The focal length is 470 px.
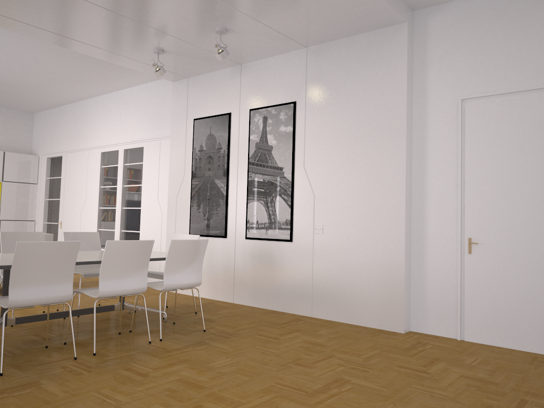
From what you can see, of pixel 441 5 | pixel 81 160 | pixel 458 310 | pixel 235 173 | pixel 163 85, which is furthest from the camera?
pixel 81 160

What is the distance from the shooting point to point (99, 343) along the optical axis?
4165 millimetres

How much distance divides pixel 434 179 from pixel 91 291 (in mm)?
3539

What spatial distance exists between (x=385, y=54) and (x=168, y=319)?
3.81m

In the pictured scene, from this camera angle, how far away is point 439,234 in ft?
16.1

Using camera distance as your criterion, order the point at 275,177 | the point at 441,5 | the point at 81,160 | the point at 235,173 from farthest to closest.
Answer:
the point at 81,160
the point at 235,173
the point at 275,177
the point at 441,5

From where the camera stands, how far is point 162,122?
7.95m

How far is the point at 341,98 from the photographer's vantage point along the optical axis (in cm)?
556

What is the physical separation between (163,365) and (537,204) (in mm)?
3565

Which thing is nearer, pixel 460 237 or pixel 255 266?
pixel 460 237

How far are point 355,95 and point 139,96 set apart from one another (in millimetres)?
4499

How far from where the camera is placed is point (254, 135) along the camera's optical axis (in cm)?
636

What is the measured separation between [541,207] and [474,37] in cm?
184

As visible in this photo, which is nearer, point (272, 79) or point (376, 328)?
point (376, 328)

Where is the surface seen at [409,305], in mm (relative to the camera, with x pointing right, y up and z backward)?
(1463, -1189, -5017)

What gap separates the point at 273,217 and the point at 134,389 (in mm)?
3291

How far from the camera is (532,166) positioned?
4378 mm

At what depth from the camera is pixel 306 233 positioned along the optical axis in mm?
5754

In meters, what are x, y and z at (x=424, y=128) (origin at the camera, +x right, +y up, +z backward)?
(1.64, 0.70, -5.07)

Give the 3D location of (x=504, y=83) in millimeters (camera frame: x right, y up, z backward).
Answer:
(2272, 1083, -4594)

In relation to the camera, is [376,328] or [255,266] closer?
[376,328]

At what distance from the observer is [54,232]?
35.4 ft

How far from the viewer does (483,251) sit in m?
4.59
